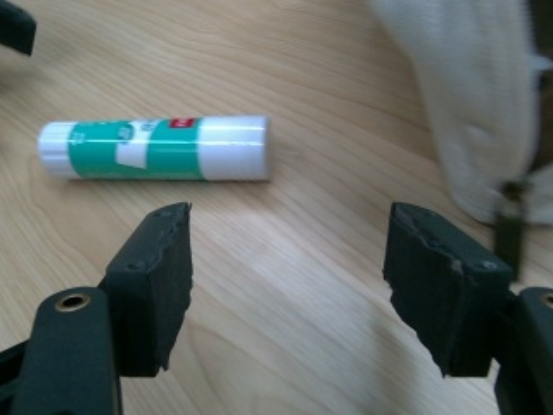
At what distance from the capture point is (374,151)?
0.162m

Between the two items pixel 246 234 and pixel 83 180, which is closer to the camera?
pixel 246 234

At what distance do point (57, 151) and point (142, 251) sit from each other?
0.105 meters

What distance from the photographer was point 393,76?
19.1 centimetres

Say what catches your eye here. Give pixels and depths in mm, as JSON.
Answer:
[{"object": "glue stick", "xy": [156, 149], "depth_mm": 144}]

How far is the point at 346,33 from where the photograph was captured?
0.717ft

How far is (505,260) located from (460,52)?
6.9 cm

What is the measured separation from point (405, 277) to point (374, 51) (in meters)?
0.155

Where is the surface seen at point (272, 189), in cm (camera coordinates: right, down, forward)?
(-0.2, -0.7, 15.5)

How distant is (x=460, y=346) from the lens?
73mm

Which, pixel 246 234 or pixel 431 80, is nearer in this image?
pixel 431 80

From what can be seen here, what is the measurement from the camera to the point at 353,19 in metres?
0.227

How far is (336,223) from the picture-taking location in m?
0.142

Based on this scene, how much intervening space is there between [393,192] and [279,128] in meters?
0.061

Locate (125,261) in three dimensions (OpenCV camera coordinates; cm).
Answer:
(-2.8, 1.0, 6.8)

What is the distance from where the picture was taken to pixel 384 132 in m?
0.168

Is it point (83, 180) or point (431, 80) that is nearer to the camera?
point (431, 80)

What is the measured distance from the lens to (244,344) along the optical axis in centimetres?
11.9
